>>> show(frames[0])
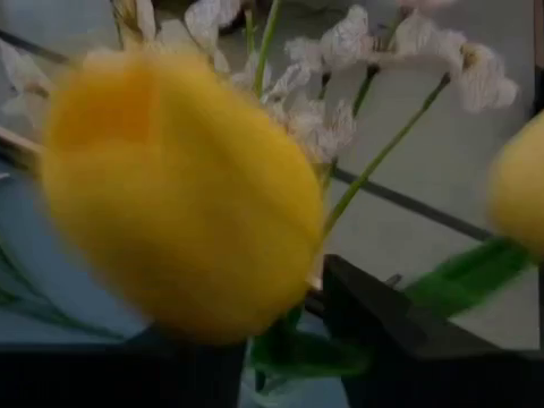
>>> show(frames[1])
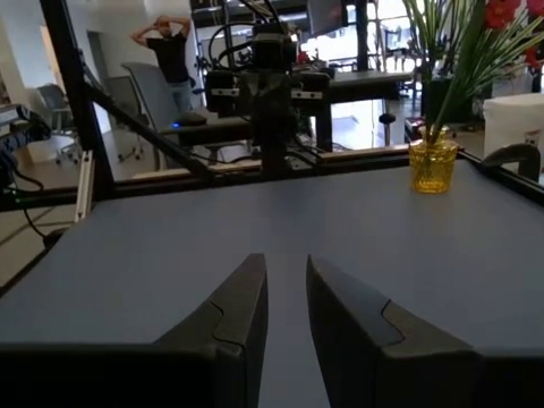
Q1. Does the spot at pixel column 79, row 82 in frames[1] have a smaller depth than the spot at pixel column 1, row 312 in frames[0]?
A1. No

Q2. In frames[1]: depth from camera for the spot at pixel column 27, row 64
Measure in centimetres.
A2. About 456.9 cm

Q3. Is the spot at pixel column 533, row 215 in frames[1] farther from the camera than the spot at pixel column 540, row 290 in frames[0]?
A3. No

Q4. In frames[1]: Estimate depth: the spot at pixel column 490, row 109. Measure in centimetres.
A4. About 276.7 cm

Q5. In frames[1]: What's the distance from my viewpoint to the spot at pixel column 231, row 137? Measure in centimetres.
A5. About 113.8 cm

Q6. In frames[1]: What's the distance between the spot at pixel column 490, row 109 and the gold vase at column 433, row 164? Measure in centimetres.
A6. About 262.3 cm

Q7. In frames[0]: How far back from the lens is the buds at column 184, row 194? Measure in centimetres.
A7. About 6.1 cm

